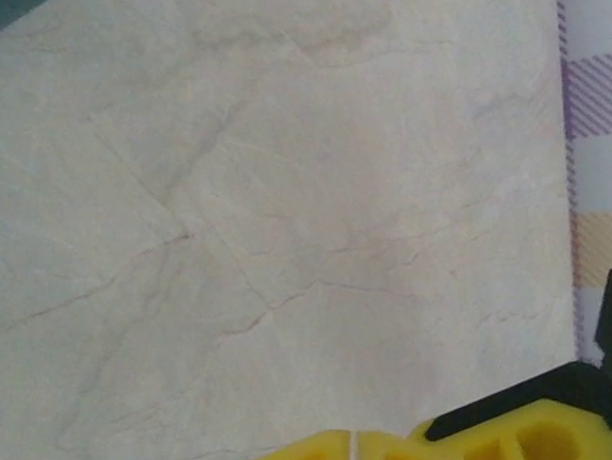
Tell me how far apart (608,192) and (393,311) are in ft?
1.371

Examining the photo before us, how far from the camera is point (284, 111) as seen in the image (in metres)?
0.279

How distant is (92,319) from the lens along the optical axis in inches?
8.13

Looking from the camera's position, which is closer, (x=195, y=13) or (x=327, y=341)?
(x=195, y=13)

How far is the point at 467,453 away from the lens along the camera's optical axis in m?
0.108

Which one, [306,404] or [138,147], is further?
[306,404]

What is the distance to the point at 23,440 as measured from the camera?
189 millimetres

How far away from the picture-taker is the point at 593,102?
627 millimetres

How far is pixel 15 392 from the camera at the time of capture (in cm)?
18.7

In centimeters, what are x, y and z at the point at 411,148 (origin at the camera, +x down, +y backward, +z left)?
(-5.2, -36.1, -6.7)

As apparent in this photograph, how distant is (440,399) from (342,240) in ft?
0.491

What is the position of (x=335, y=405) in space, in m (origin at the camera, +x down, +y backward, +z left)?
(0.094, -0.301, -0.016)

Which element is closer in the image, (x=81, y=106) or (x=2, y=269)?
(x=2, y=269)

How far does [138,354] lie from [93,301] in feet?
0.091

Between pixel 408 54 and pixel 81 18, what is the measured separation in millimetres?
215

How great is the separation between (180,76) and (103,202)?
62 mm

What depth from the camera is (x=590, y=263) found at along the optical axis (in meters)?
0.649

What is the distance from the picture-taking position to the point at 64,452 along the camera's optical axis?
19.8 cm

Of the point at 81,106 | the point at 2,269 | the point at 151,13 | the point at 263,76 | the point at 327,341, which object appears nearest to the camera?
the point at 2,269

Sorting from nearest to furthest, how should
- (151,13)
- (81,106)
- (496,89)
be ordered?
(81,106)
(151,13)
(496,89)

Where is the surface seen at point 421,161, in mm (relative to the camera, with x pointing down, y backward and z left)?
(-45, -370, -76)

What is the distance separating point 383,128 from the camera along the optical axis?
340 mm

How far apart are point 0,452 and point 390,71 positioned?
0.277 meters
